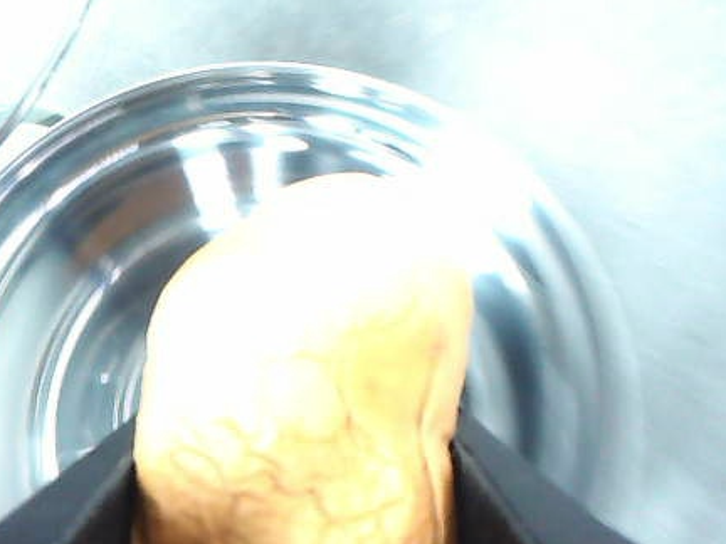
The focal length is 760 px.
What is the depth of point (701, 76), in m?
0.46
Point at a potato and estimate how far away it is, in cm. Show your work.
Location: (308, 334)
Edge pixels: (139, 408), (452, 430)
Size in pixels = sqrt((452 - 139)^2 + (430 - 408)^2) = 314 px
Real size ≈ 4.4 cm
Depth = focal length * real size / size in pixels = 760 * 4.4 / 314 = 10.6 cm
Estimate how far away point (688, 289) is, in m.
0.41
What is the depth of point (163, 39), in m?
0.47
